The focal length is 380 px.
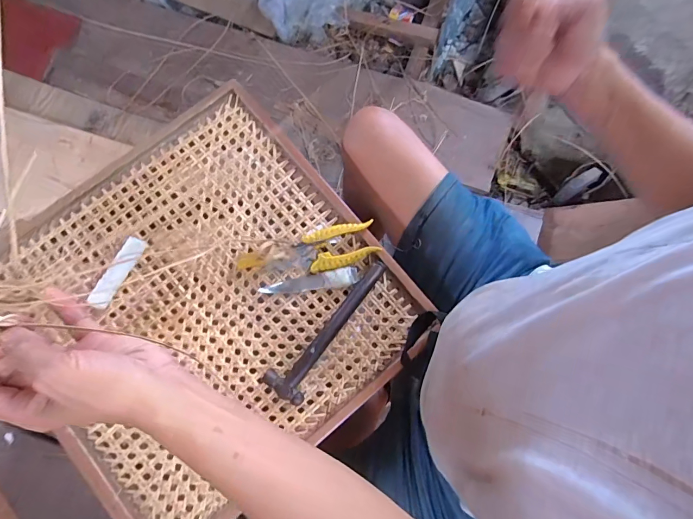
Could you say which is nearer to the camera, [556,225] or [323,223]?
[323,223]

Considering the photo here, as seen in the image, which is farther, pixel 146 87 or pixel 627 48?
pixel 146 87

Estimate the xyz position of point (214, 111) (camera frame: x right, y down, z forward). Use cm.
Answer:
(-19.6, -22.0, 56.0)

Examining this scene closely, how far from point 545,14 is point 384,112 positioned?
0.856 feet

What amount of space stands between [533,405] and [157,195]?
0.519m

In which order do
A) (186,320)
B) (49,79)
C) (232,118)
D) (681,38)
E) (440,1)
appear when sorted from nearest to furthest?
(186,320) → (232,118) → (681,38) → (49,79) → (440,1)

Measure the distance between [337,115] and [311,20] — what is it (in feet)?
1.484

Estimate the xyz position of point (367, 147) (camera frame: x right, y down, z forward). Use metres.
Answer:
(0.031, -0.166, 0.564)

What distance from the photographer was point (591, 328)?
0.271 metres

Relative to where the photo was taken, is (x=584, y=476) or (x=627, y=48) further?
(x=627, y=48)

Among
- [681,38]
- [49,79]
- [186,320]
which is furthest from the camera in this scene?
[49,79]

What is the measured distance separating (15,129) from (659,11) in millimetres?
1661

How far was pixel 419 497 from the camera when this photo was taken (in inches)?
19.00

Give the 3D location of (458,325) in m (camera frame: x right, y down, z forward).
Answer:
(0.126, 0.074, 0.426)

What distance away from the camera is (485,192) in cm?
103.7

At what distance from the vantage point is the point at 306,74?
3.530 feet

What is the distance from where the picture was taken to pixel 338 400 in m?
0.504

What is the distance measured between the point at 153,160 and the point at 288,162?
19.2 cm

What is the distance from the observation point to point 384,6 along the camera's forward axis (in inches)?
52.10

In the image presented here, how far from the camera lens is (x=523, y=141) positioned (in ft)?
3.974

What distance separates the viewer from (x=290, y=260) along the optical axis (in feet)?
1.723

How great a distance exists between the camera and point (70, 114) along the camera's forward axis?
3.555 ft

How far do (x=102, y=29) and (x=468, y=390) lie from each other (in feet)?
4.704
